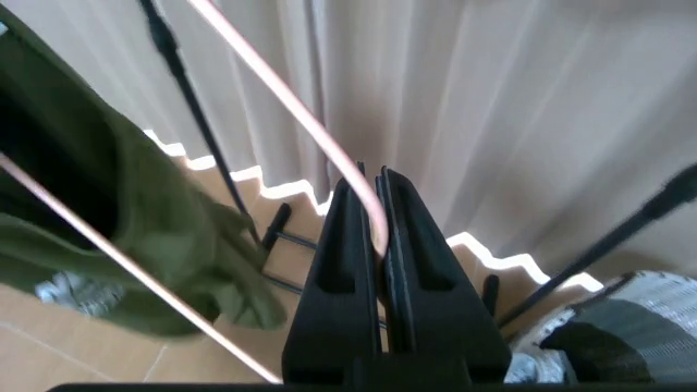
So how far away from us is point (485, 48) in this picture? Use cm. Close to 61.8 cm.
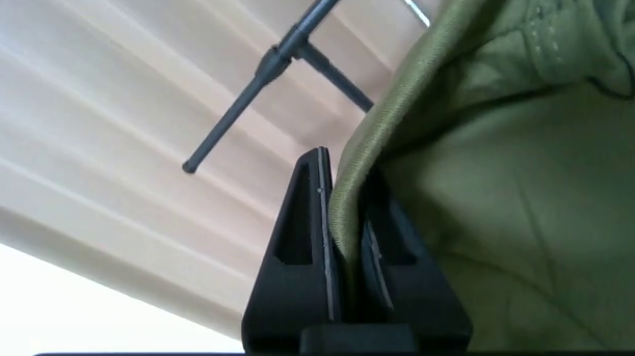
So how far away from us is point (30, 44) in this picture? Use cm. Close to 68.9 cm.
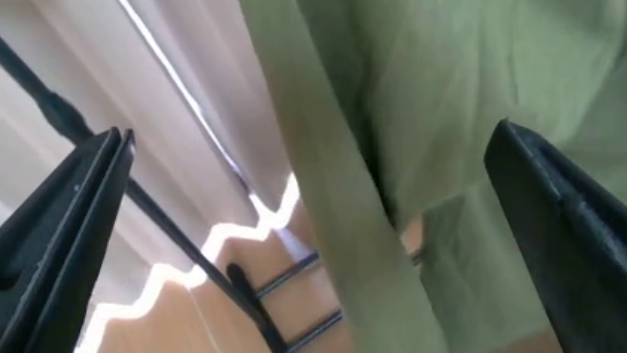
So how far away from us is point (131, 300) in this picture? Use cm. Close to 128.8 cm.
